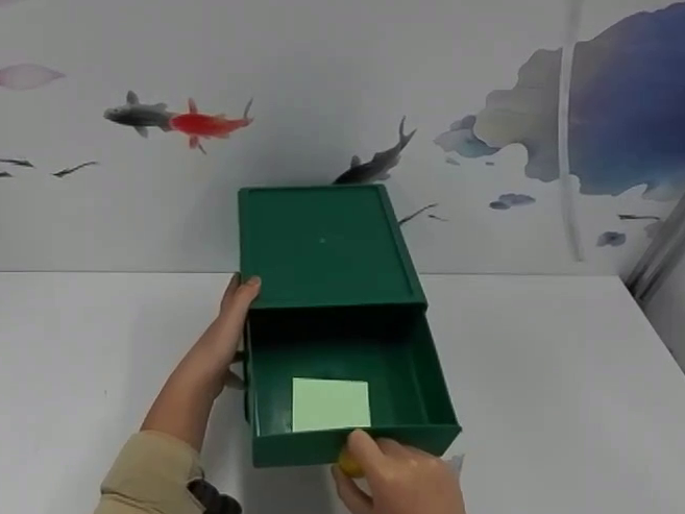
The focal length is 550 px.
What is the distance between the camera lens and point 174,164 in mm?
748

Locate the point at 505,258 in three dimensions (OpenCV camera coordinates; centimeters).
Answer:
(25.8, 0.5, 93.7)

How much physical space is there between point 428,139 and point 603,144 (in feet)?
0.80

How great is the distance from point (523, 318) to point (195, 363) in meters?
0.55

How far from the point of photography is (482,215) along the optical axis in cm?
88.0

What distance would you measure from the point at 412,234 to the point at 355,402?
39.2 centimetres

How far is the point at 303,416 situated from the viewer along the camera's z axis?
528mm

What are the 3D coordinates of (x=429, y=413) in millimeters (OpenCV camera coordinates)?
(86, 158, 562)

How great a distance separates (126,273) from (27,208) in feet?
0.57

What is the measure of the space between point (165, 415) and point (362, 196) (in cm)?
35.7

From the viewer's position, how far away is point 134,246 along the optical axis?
80.4cm

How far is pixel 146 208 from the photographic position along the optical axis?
774mm

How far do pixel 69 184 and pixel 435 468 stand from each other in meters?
0.61

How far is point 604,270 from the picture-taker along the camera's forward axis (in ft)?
3.21

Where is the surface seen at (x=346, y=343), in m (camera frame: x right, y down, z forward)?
(0.003, 0.094, 0.598)

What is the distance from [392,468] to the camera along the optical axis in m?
0.42

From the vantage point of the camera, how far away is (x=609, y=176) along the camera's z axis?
863 millimetres

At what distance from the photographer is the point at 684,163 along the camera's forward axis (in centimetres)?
85.7
